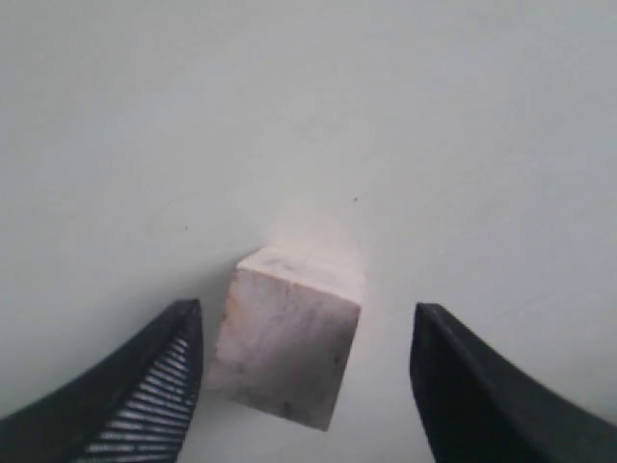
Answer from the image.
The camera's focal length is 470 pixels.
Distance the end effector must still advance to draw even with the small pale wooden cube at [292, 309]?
1.1 centimetres
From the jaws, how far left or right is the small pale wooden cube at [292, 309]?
Left 0.6 centimetres
